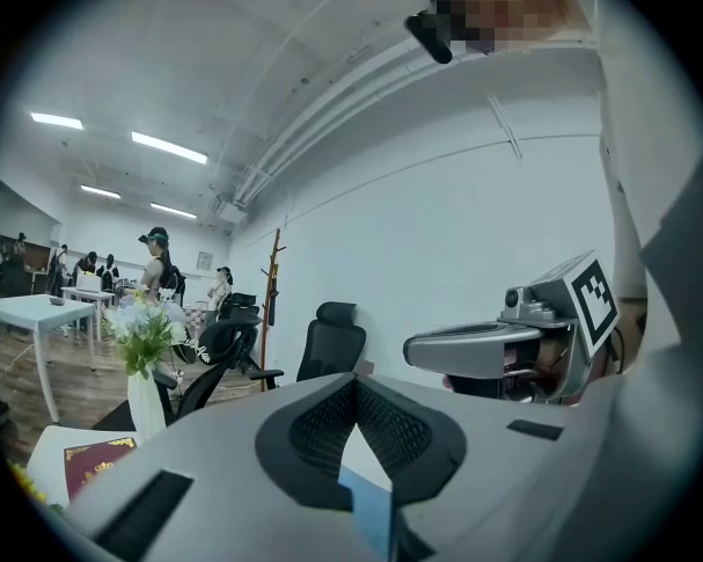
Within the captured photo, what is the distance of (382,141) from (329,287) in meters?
1.41

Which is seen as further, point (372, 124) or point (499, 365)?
point (372, 124)

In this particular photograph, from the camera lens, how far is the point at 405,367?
923 millimetres

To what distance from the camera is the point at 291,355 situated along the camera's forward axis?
5.616ft

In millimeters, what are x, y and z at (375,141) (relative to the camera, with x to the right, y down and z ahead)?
(220, -1310, 1377)

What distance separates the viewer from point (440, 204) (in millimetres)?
927

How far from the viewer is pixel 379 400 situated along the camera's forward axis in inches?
2.80

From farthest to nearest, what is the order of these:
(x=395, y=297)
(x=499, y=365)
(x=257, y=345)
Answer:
(x=257, y=345)
(x=395, y=297)
(x=499, y=365)

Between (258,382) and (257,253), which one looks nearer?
(258,382)

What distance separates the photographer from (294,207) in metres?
2.17

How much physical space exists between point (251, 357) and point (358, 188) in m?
2.90

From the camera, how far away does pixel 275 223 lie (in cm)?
255.7

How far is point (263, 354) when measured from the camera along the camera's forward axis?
4.260ft

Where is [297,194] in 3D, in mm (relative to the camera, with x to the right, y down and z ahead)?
(-753, -1198, 2210)

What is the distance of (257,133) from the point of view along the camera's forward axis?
6.758 feet

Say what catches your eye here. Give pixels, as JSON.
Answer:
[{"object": "blue notebook", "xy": [373, 508]}]

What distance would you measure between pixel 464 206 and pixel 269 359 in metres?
2.55

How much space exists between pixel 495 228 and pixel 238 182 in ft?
13.63
